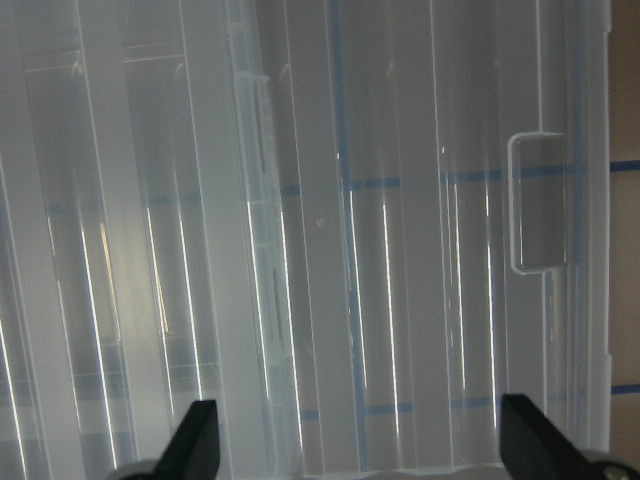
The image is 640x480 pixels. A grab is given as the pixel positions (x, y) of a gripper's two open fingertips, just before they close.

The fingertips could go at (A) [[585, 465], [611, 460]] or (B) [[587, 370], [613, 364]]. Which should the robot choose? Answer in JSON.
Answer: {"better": "B", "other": "misses"}

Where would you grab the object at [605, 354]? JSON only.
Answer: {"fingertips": [[586, 381], [613, 378]]}

